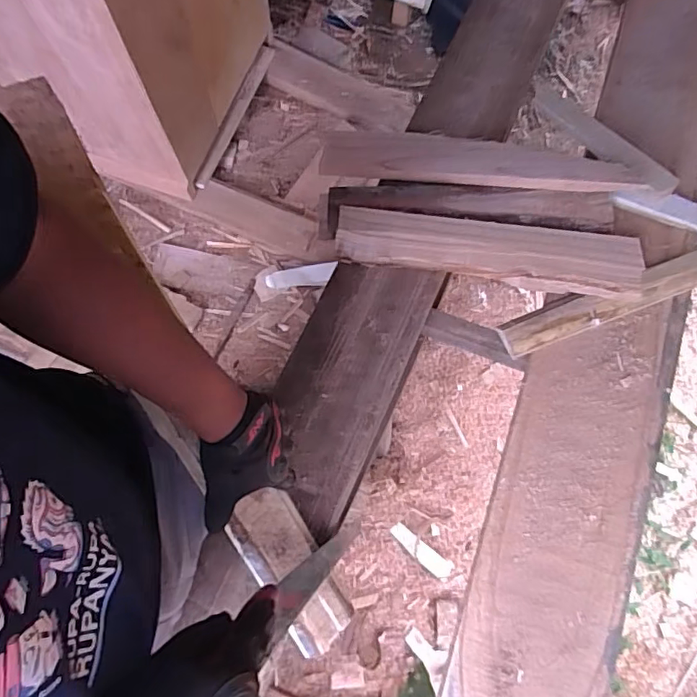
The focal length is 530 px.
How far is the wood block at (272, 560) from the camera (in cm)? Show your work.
Edge pixels: (246, 497), (336, 639)
True size: about 19.6 cm
Size in pixels = sqrt((336 - 246)^2 + (639 - 497)^2) = 168 px
Distance from the camera = focal length * true size / size in pixels = 530 * 19.6 / 168 = 61.8 cm
